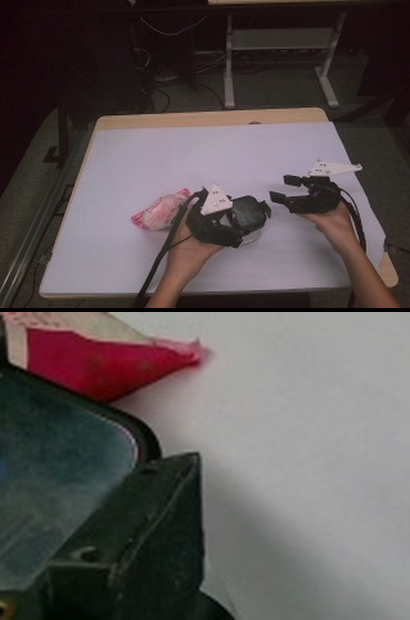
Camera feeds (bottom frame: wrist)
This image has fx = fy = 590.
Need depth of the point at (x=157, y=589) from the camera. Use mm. 79 millimeters.
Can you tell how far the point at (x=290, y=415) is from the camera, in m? 0.276 meters.
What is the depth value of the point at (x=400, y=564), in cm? 20.0 centimeters.
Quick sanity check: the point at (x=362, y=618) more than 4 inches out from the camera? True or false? True.
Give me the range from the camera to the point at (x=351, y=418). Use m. 0.261 meters.
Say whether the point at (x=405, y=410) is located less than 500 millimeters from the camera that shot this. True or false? True.
